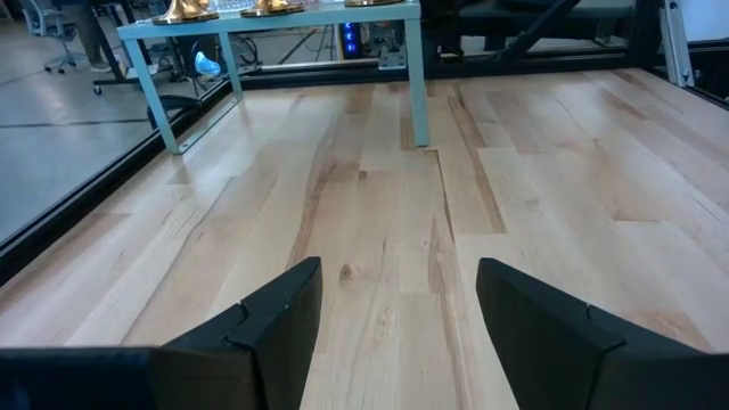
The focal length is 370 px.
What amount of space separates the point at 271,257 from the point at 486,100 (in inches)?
16.06

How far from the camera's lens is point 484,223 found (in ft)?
1.02

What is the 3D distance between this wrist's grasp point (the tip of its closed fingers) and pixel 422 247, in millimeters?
185

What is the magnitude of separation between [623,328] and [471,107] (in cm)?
50.4

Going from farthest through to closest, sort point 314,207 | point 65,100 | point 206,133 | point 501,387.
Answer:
point 65,100, point 206,133, point 314,207, point 501,387

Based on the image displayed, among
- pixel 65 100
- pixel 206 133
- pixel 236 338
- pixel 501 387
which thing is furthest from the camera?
pixel 65 100

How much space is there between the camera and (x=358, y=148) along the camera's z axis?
449 mm

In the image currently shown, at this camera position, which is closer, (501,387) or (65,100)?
(501,387)

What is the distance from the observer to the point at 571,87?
0.57 meters

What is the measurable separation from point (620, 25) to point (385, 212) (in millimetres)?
737

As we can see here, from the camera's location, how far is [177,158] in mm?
465

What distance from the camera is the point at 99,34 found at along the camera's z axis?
11.824ft

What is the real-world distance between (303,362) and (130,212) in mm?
363

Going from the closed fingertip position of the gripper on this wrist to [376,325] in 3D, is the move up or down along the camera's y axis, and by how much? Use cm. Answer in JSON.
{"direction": "down", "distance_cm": 5.5}

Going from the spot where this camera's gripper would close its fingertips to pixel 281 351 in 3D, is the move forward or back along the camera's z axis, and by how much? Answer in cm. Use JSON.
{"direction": "back", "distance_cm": 3.9}

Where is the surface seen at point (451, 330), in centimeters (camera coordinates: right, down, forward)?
(5.2, 7.5, 22.7)

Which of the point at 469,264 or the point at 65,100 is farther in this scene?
the point at 65,100

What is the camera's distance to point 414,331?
0.23m

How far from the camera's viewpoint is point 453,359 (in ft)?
0.69

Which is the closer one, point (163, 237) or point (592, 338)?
point (592, 338)

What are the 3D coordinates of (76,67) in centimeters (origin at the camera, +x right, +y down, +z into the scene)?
(-362.4, -175.5, 454.6)

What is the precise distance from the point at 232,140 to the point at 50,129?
11.790 ft

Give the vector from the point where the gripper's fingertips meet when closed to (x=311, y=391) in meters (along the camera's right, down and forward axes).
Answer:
(-0.041, 0.081, 0.092)

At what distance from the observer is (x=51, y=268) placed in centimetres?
30.5

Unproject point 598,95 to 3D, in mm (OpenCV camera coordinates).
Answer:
(336, -165, 531)

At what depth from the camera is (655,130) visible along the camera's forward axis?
426 millimetres

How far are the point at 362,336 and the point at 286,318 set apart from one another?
16.6 cm
